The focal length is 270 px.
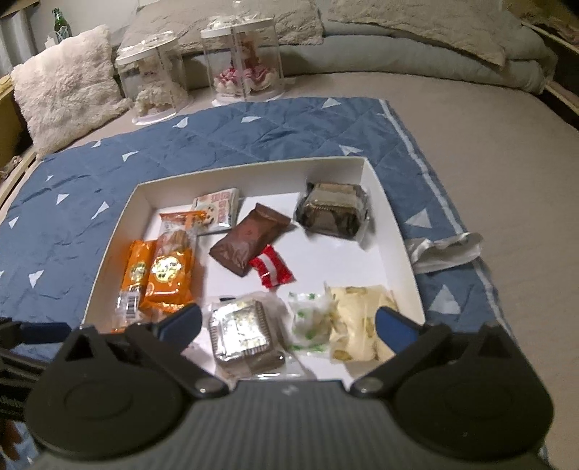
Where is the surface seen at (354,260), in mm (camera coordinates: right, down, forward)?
(69, 16, 288)

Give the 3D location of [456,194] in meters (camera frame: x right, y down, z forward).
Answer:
(0.256, -0.080, 0.354)

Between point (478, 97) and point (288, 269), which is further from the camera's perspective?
point (478, 97)

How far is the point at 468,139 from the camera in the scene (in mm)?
455

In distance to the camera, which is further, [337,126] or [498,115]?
[498,115]

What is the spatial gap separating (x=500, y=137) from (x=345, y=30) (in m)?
0.571

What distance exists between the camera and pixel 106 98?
0.603 metres

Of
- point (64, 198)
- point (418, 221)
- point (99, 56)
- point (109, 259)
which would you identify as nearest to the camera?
point (109, 259)

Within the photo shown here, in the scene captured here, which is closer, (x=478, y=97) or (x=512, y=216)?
(x=512, y=216)

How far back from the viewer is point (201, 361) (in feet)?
0.757

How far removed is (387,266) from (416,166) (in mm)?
214

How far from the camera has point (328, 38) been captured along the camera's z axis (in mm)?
653

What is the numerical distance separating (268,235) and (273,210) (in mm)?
35

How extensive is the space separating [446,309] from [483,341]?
0.645 ft

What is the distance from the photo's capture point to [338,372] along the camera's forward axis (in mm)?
218

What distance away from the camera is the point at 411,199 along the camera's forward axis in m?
0.342

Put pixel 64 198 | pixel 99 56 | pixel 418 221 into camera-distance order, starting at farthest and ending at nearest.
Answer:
1. pixel 99 56
2. pixel 64 198
3. pixel 418 221

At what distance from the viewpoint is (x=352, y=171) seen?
33.7 centimetres

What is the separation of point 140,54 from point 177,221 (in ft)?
1.762

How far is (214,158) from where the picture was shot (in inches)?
16.65

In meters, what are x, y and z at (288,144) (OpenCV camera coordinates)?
(-0.005, -0.174, 0.436)

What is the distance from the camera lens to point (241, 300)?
0.758ft

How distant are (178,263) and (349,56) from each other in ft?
2.661
